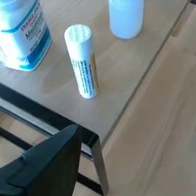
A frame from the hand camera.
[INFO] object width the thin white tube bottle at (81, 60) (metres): 0.017
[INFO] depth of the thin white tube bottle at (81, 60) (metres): 0.181
